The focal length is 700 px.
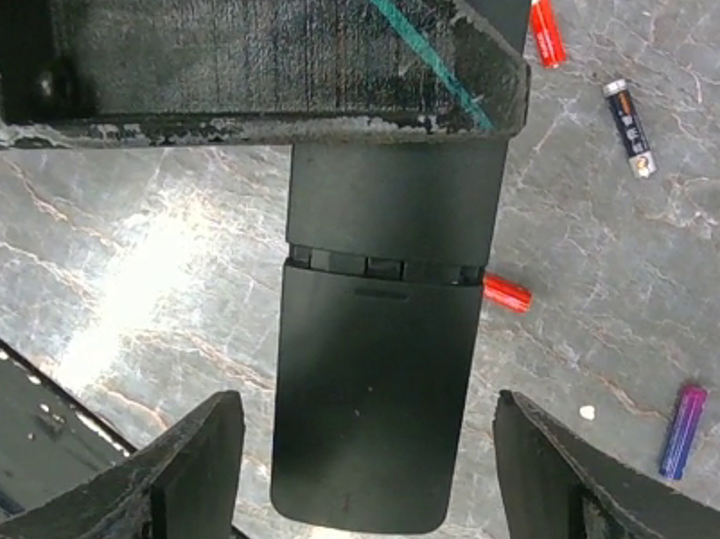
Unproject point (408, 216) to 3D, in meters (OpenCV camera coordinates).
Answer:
(0.009, -0.009, 0.127)

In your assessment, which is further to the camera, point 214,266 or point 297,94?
point 214,266

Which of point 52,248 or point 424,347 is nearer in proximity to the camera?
point 424,347

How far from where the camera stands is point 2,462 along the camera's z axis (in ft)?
1.087

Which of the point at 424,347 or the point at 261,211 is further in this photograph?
the point at 261,211

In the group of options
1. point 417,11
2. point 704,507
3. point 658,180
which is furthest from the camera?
point 658,180

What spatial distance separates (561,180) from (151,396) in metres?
0.212

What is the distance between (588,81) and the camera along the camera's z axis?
311 millimetres

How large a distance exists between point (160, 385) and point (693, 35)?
28.6cm

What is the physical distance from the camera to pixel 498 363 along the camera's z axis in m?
0.318

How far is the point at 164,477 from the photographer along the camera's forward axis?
0.096 m

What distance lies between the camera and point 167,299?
1.067 feet

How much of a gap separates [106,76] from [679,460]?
29.3 centimetres

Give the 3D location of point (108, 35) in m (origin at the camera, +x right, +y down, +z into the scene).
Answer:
(-0.039, -0.036, 0.111)

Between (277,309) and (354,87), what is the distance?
21.8 cm

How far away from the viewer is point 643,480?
9.4 cm

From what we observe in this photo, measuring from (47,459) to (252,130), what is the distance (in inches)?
10.97

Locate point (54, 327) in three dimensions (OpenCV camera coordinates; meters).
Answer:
(-0.142, 0.028, 0.329)

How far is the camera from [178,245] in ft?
1.062

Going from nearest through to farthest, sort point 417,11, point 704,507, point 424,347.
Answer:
1. point 704,507
2. point 417,11
3. point 424,347

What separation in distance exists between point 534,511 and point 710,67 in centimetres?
26.8

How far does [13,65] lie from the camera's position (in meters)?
0.103

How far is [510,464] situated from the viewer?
0.417ft
